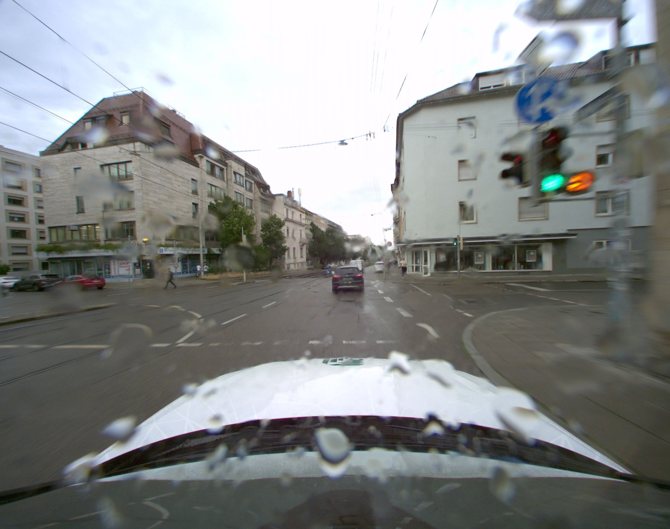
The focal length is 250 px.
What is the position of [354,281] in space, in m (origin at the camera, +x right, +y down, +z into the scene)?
(0.77, 0.98, 13.10)

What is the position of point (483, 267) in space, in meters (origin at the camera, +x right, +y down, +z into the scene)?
(12.34, 0.39, 21.46)

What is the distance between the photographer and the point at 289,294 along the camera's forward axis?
45.5 feet

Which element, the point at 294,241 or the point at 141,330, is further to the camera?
the point at 294,241

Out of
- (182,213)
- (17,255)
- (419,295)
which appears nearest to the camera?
(419,295)

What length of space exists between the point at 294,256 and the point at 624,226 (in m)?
55.4

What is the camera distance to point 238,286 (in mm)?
18532

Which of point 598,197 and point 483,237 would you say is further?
point 483,237

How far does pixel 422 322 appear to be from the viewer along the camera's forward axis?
640 cm

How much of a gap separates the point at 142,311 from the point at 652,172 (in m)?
12.5

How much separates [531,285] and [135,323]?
59.7ft

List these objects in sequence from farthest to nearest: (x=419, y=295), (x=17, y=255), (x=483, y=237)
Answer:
(x=17, y=255)
(x=483, y=237)
(x=419, y=295)

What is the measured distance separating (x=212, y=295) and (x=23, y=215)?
5738 centimetres

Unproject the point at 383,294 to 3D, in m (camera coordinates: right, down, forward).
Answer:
(2.18, 1.55, 12.35)

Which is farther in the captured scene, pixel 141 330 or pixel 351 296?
pixel 351 296

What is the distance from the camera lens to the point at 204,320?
739 centimetres

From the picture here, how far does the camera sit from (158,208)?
2812 cm

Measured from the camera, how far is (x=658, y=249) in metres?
3.01

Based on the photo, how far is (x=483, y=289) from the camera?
13161 mm

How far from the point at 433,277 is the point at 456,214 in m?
5.06

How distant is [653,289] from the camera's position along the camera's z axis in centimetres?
308

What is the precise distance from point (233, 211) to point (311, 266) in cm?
4760

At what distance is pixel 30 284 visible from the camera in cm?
2293
